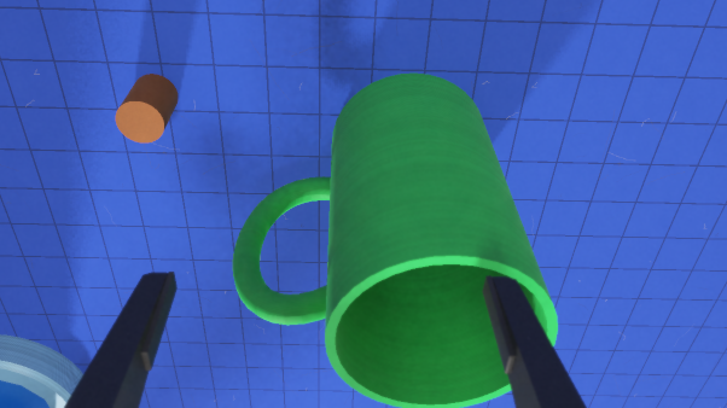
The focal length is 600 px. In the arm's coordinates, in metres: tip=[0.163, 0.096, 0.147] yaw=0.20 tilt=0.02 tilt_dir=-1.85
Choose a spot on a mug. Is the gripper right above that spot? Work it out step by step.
Mug: pixel (399, 220)
Where the gripper would land: (336, 74)
Error right in the picture ≈ 0.020 m
Error up in the picture ≈ -0.001 m
Picture right, in the arm's axes = (cos(yaw), sin(yaw)) = (cos(0.20), sin(0.20)) = (0.980, 0.199)
Picture up, in the arm's axes = (-sin(yaw), cos(yaw)) = (-0.199, 0.980)
Move = error right × picture right + error up × picture up = 0.020 × (0.980, 0.199) + (-0.001) × (-0.199, 0.980) = (0.020, 0.003) m
Goal = tip + move = (0.163, 0.096) + (0.020, 0.003) = (0.183, 0.099) m
Distance to move = √(0.020² + 0.003²) = 0.02022 m
Lined up (within 0.02 m)? 0.02022 ≥ 0.02, so no
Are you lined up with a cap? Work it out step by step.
Cap: pixel (147, 109)
Where the gripper would land: (336, 74)
Error right in the picture ≈ -0.073 m
Error up in the picture ≈ -0.006 m
Picture right, in the arm's axes = (cos(yaw), sin(yaw)) = (cos(0.20), sin(0.20)) = (0.980, 0.199)
Picture up, in the arm's axes = (-sin(yaw), cos(yaw)) = (-0.199, 0.980)
Move = error right × picture right + error up × picture up = -0.073 × (0.980, 0.199) + (-0.006) × (-0.199, 0.980) = (-0.070, -0.020) m
Goal = tip + move = (0.163, 0.096) + (-0.070, -0.020) = (0.093, 0.076) m
Distance to move = √((-0.070)² + (-0.020)²) = 0.073 m
Lined up (within 0.02 m)? 0.073 ≥ 0.02, so no
